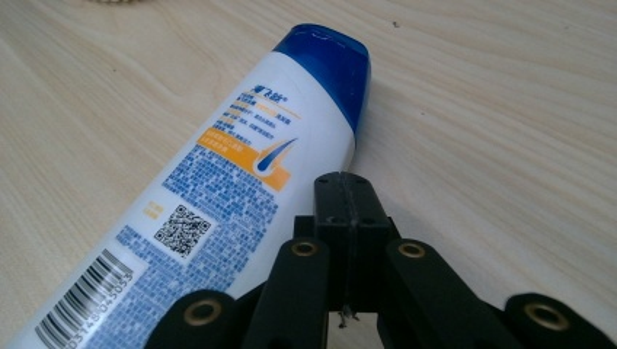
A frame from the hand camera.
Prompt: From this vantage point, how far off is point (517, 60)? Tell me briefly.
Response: Maybe 15.7cm.

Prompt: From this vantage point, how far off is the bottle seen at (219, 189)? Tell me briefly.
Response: Maybe 10.0cm.

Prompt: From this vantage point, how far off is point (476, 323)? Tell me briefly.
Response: Maybe 5.0cm.

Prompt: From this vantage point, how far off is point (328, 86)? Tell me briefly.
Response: Maybe 11.9cm.

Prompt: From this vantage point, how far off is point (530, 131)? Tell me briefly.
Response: Maybe 13.9cm.

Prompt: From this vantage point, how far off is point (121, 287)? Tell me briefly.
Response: Maybe 8.8cm.

